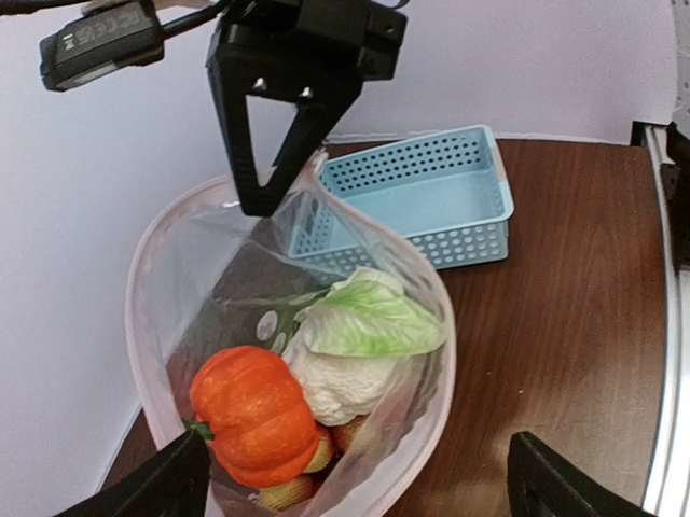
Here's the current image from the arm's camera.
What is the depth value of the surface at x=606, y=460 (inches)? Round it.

around 10 inches

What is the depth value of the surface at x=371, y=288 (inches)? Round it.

around 7 inches

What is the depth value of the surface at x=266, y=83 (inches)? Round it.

around 5 inches

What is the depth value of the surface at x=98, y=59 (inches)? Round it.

around 4 inches

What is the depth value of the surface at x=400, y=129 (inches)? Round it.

around 29 inches

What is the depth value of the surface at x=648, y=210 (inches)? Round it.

around 15 inches

